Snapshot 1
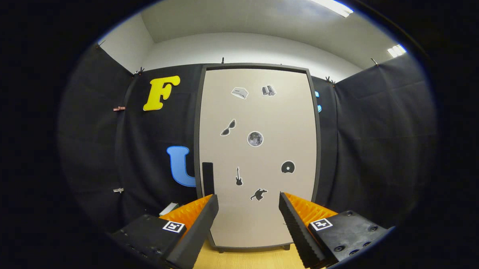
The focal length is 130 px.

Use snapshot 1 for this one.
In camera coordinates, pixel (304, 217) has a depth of 7.5 cm.
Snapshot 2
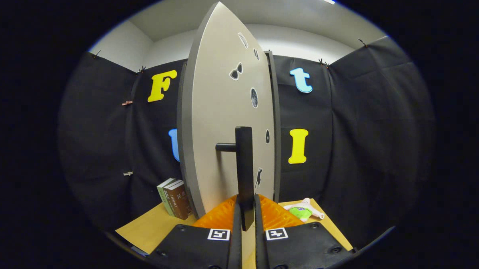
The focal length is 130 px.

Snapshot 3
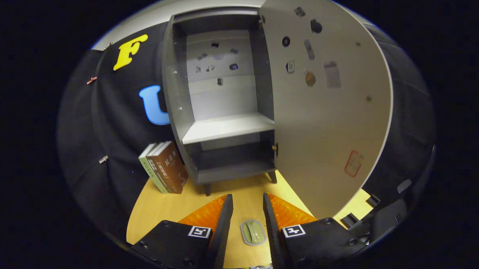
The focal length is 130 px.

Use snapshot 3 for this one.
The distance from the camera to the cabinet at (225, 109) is 68.4 cm.
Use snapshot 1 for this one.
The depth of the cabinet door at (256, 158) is 34.7 cm.
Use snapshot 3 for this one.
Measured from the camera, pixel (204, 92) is 62.7 cm away.
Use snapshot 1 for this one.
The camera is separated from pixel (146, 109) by 79.1 cm.
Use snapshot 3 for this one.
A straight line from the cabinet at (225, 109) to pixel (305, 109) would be 49.0 cm long.
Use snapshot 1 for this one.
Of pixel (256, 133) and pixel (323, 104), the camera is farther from pixel (323, 104).
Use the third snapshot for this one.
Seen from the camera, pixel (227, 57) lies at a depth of 57.1 cm.
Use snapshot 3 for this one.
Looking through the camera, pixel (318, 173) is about 23.5 cm away.
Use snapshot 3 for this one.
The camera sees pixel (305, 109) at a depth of 25.2 cm.
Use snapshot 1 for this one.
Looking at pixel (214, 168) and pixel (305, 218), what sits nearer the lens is pixel (305, 218).
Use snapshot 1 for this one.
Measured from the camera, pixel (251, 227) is 32.0 cm away.
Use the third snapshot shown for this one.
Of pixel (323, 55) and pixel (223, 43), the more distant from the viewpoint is pixel (223, 43).
